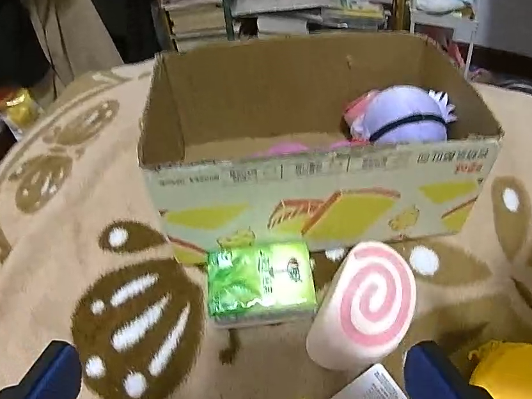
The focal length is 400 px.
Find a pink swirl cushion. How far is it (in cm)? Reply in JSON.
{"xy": [366, 304], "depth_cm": 22.7}
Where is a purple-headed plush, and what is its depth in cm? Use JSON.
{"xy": [401, 122], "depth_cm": 27.6}
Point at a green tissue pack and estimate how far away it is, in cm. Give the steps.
Location: (258, 285)
Edge pixels: (206, 290), (313, 277)
Apparent size = √((313 − 206)² + (290 − 277)²) = 108 px
Real size ≈ 7.4 cm
Depth = focal length × real size / apparent size = 400 × 7.4 / 108 = 27.4 cm
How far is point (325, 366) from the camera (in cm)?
24.8
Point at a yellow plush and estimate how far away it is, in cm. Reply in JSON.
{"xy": [520, 387], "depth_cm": 19.0}
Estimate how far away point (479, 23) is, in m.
1.058
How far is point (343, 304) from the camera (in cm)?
22.6
